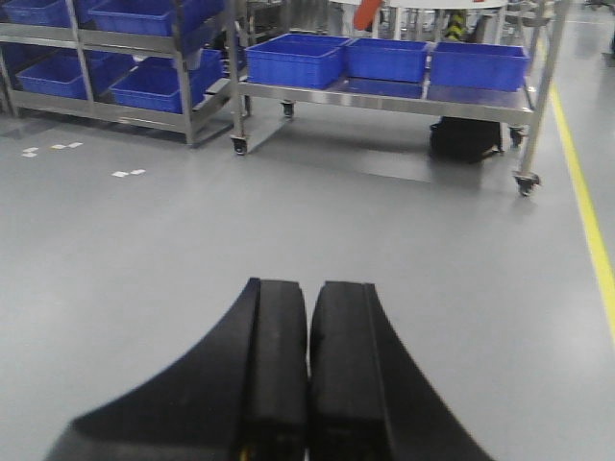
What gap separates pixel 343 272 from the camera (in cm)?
162.0

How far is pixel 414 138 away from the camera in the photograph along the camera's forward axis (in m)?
2.722

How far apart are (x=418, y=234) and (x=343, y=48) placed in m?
1.188

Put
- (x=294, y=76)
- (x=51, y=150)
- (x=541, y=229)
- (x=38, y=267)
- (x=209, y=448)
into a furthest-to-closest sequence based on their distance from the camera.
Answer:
(x=51, y=150) > (x=294, y=76) > (x=541, y=229) > (x=38, y=267) > (x=209, y=448)

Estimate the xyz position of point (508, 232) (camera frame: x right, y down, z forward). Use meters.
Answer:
(0.818, 0.088, 1.842)

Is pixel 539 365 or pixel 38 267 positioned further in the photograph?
pixel 38 267

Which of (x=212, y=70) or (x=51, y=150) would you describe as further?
(x=212, y=70)

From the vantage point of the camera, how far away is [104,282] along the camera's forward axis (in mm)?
1581

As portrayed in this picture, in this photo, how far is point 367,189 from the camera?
85.43 inches

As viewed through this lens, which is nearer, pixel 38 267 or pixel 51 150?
pixel 38 267

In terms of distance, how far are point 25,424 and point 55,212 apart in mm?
1091

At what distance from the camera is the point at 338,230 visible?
6.113 ft

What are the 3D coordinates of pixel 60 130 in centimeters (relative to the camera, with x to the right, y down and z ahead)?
(-145.3, -49.0, 290.6)

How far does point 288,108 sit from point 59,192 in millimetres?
1508

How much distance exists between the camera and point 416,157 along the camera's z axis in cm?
249.6

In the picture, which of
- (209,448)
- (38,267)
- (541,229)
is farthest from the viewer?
(541,229)

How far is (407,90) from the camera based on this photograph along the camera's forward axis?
2.295 meters

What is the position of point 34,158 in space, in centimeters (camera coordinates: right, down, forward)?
(-140.0, -27.3, 252.5)

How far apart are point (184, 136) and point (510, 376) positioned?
2156 millimetres

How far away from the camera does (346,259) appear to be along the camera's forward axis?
1683mm

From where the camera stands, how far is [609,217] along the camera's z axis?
1.955m

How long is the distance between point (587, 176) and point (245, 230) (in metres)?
1.684

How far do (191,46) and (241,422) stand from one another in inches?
105.12
